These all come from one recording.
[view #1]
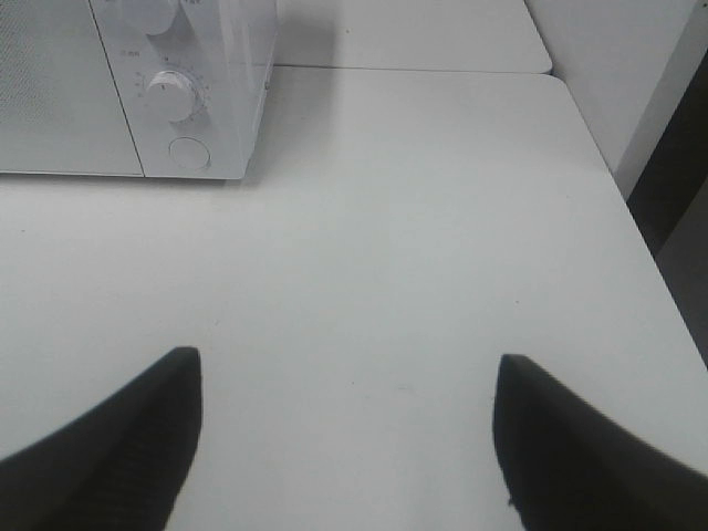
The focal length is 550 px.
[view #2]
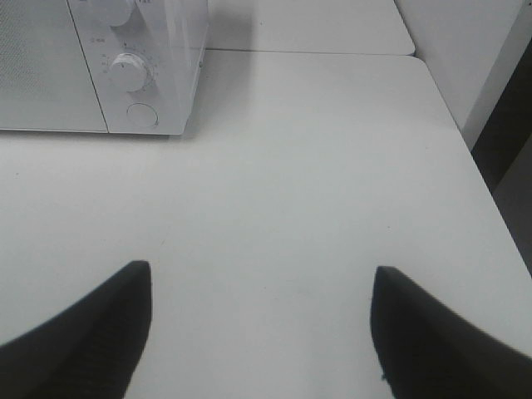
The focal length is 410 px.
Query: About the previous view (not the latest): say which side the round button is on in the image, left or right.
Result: left
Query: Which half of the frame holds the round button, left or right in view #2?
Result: left
